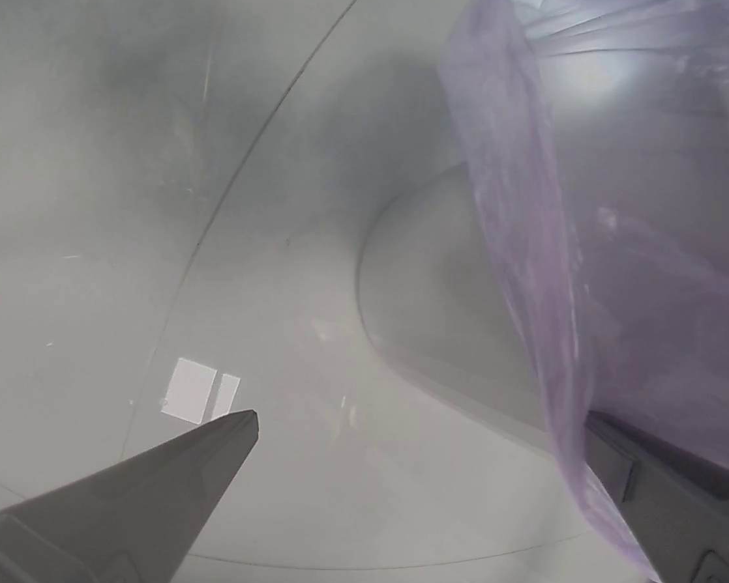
Range to the spot at pixel (276,0)? Use inches. Reply in plain English.
=> The distance between the camera and the spot at pixel (276,0) comes out to 8.7 in.
Range to the spot at pixel (473,435)? Use inches. Reply in plain English.
=> The distance between the camera and the spot at pixel (473,435) comes out to 12.4 in.
Range to the spot at pixel (223,150)? Use inches. Reply in plain English.
=> The distance between the camera and the spot at pixel (223,150) comes out to 8.5 in.
Range to the spot at pixel (317,344)? Use inches. Reply in plain English.
=> The distance between the camera and the spot at pixel (317,344) comes out to 9.8 in.
Range to the spot at pixel (355,123)? Use inches. Reply in plain English.
=> The distance between the camera and the spot at pixel (355,123) comes out to 10.1 in.
Range to the spot at pixel (388,492)? Use inches. Reply in plain English.
=> The distance between the camera and the spot at pixel (388,492) comes out to 10.8 in.
From the camera, how far is the spot at pixel (517,529)? Use inches. Reply in plain English.
=> By my estimate, the spot at pixel (517,529) is 13.9 in from the camera.
